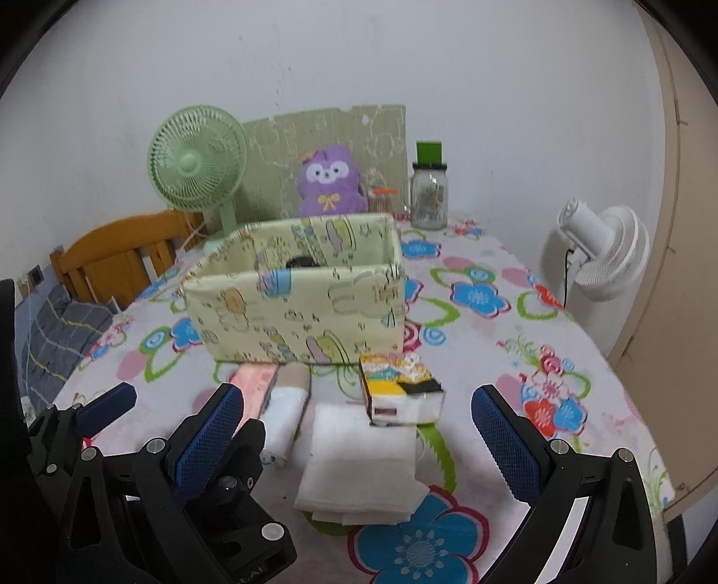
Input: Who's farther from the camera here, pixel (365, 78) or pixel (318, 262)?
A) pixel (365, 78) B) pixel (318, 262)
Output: A
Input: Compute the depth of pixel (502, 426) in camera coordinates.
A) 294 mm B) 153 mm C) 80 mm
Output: C
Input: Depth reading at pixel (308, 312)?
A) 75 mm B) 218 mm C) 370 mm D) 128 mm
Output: B
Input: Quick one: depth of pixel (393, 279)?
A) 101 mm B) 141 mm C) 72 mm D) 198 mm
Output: D
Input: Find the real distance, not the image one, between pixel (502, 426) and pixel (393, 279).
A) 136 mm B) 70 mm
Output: A
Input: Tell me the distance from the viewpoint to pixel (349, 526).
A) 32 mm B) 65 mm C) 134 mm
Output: C
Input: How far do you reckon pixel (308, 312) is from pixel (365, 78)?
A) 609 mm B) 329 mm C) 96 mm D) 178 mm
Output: A
